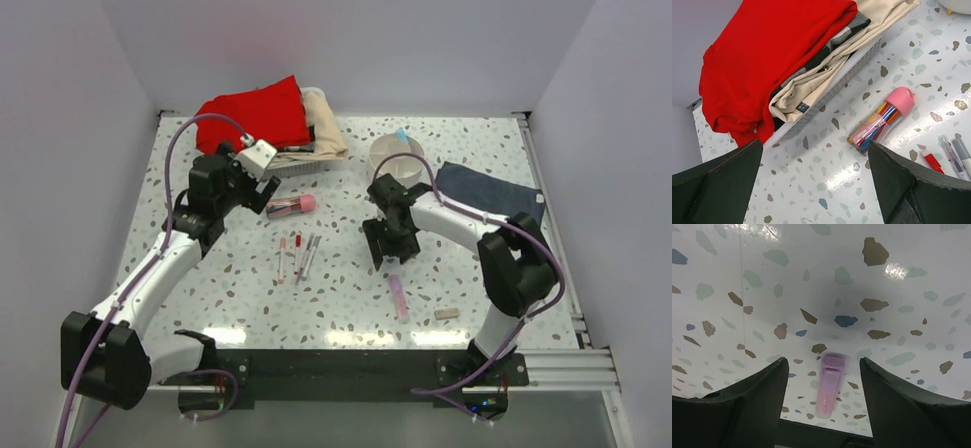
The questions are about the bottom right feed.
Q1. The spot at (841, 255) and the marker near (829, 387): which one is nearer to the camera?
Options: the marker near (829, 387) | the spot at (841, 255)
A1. the spot at (841, 255)

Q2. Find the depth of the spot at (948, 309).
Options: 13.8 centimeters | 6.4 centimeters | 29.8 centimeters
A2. 13.8 centimeters

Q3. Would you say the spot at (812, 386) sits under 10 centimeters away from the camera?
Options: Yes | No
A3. No

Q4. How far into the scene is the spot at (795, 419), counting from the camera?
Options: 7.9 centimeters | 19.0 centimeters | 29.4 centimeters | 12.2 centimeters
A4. 29.4 centimeters

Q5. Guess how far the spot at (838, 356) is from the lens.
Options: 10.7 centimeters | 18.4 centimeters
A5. 18.4 centimeters

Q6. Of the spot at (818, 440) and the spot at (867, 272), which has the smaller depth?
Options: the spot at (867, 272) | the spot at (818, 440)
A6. the spot at (867, 272)

